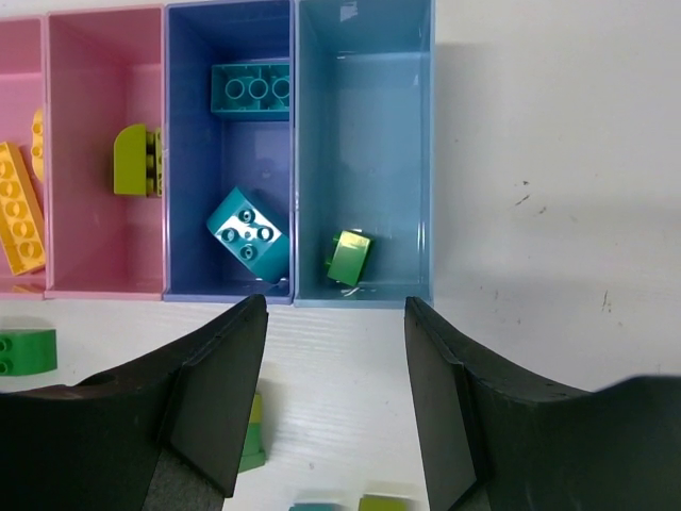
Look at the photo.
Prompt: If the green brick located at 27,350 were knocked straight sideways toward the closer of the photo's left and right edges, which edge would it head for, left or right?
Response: left

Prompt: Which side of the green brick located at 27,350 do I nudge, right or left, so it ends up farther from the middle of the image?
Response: right

